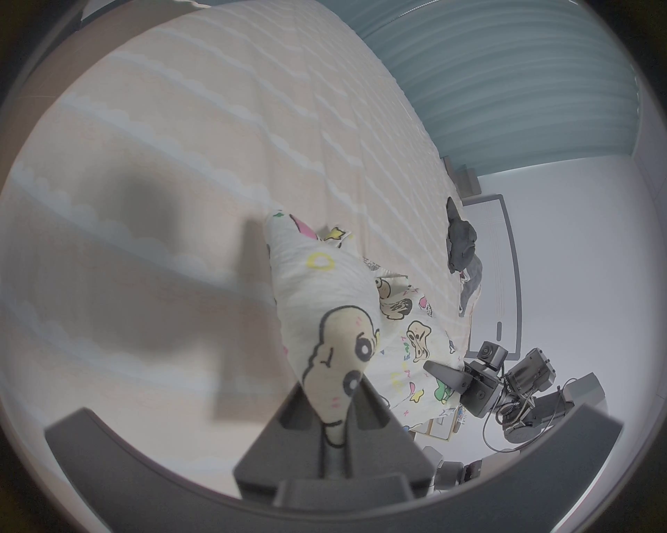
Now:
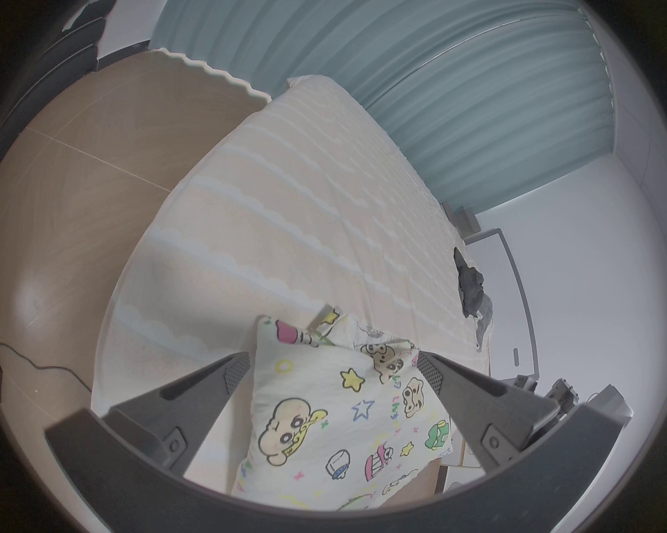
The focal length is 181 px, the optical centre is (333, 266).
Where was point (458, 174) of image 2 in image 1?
[463, 126]
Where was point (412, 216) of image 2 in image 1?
[393, 134]
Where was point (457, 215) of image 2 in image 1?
[458, 174]
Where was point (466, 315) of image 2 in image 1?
[451, 270]
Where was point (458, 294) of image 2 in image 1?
[445, 243]
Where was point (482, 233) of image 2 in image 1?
[482, 196]
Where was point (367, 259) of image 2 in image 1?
[285, 123]
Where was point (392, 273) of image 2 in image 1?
[334, 158]
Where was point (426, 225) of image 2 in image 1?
[412, 154]
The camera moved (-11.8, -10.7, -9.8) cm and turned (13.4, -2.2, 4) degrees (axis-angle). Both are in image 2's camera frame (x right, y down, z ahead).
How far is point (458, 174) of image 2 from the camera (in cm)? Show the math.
Match in image 1: (463, 126)
Lens distortion: too large to triangulate
Depth ≈ 133.9 cm
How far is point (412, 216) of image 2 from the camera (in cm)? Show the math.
Match in image 1: (393, 134)
Lens distortion: too large to triangulate
Depth ≈ 61.3 cm
